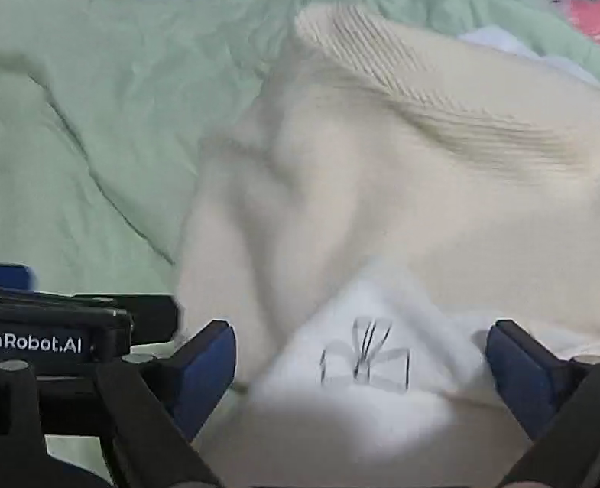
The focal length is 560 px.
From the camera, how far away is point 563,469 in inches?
2.43

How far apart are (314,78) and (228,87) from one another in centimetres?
20.7

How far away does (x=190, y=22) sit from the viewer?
20.44 inches

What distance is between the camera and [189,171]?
413mm

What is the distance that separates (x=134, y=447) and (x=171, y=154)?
37.3 centimetres

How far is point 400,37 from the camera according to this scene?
0.780 ft

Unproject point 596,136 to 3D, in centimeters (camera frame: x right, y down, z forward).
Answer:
(11.9, -4.2, 20.7)

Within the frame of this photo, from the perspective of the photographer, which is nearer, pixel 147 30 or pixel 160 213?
pixel 160 213

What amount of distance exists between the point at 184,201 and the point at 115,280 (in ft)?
0.244

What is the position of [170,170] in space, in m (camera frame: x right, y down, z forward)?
(-0.097, -0.053, 0.416)

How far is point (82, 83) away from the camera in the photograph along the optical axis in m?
0.451

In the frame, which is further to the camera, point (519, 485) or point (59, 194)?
point (59, 194)

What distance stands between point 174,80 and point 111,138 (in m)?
0.082

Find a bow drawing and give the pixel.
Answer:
(366, 356)

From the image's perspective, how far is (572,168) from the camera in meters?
0.206

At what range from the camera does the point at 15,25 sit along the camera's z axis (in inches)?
18.19

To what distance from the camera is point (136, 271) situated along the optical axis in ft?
1.272
